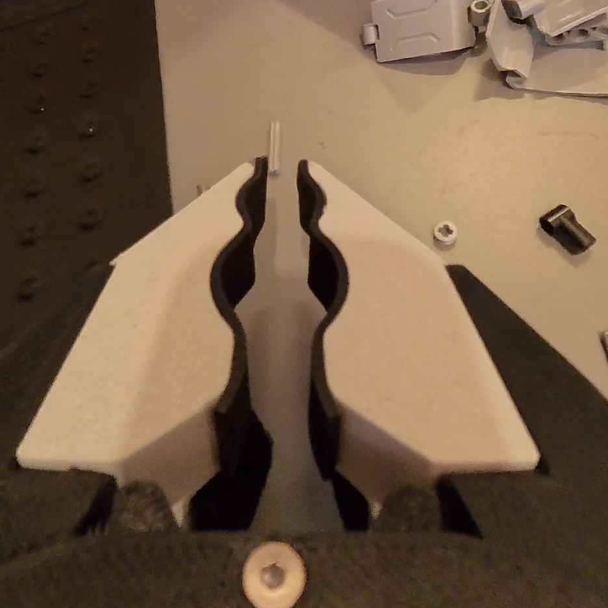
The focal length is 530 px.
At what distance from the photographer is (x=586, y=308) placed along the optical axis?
16.5cm

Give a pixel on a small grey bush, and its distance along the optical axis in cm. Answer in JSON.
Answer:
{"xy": [444, 232], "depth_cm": 18.1}

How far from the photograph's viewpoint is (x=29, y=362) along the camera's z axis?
76 mm

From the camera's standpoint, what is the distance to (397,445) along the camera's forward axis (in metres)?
0.070

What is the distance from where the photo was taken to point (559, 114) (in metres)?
0.185

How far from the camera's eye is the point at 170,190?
0.673 feet

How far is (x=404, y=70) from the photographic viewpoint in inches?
8.04

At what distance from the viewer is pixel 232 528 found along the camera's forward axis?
0.547 feet

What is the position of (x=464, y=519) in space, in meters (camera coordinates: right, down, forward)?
(0.018, 0.023, 0.066)

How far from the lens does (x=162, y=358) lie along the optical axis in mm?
78

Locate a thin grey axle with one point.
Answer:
[275,147]
